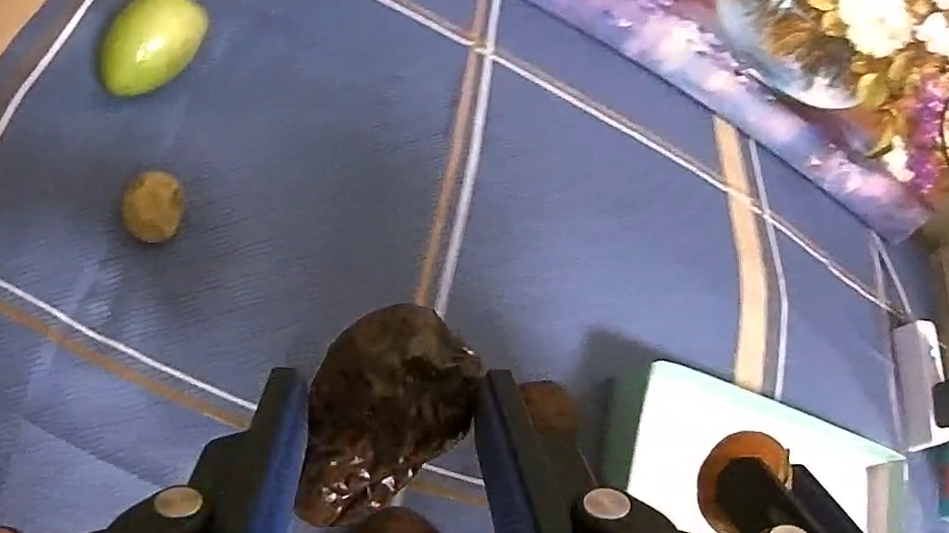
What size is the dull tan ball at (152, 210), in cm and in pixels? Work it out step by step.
Real size ≈ 2.7 cm
Endpoints: (152, 170), (152, 244)
Apparent size = 244 − 170 = 74 px
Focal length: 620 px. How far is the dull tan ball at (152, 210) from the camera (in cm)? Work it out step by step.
Distance from the camera = focal length × real size ÷ apparent size = 620 × 2.7 ÷ 74 = 22.6 cm
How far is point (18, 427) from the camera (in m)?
0.177
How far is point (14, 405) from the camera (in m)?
0.179
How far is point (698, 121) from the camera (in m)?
0.396
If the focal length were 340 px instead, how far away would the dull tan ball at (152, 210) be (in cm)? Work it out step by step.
Distance from the camera = focal length × real size ÷ apparent size = 340 × 2.7 ÷ 74 = 12.4 cm
